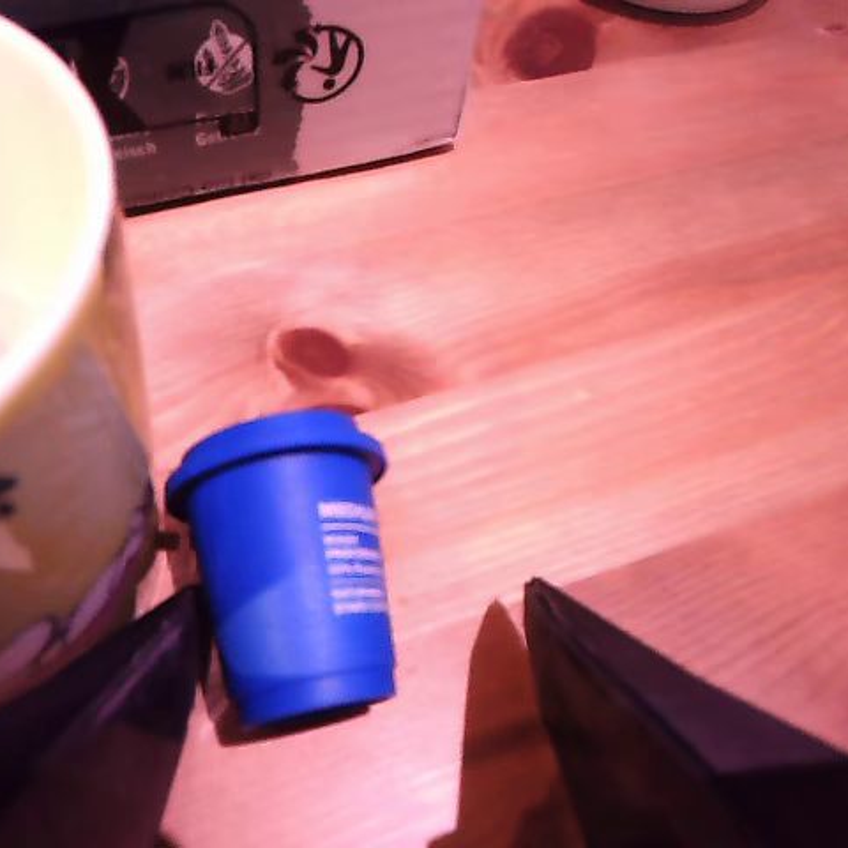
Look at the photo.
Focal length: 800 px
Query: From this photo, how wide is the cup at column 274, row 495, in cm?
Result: Looks like 2.7 centimetres.
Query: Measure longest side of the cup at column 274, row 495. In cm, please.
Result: Around 4.2 centimetres, longest side.
